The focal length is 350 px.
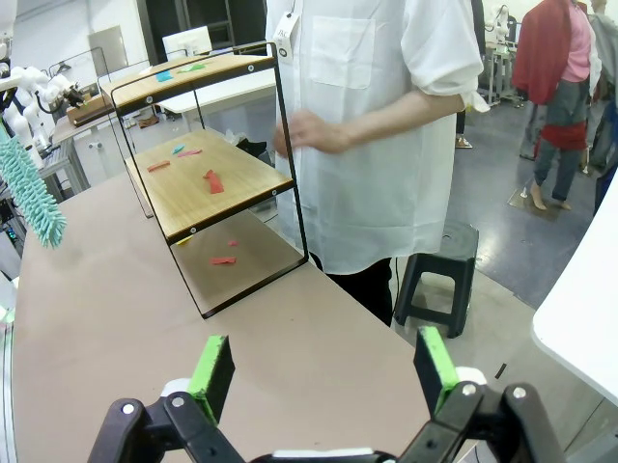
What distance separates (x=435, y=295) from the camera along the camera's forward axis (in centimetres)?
160.4

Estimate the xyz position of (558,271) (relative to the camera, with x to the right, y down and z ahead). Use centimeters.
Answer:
(138.1, 17.7, 157.9)

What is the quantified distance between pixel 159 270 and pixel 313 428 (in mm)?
425

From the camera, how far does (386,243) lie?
0.721 metres

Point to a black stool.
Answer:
(440, 275)

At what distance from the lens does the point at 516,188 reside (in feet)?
7.481

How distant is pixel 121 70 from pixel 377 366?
6.919m

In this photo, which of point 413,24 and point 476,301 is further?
point 476,301

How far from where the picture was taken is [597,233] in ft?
1.839

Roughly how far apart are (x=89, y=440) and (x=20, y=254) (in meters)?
2.372

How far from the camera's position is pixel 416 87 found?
53.3 cm

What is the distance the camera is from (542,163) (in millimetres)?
1904

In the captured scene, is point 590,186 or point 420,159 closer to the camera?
point 420,159

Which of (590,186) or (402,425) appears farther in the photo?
(590,186)

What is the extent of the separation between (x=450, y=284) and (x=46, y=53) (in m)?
6.693

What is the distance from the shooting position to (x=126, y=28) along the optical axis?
4.995m

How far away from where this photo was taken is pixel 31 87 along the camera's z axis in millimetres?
1754

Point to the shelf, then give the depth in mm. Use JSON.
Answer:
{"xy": [217, 193], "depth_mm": 505}

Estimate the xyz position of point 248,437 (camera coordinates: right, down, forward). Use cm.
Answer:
(-7.3, 23.7, 36.7)
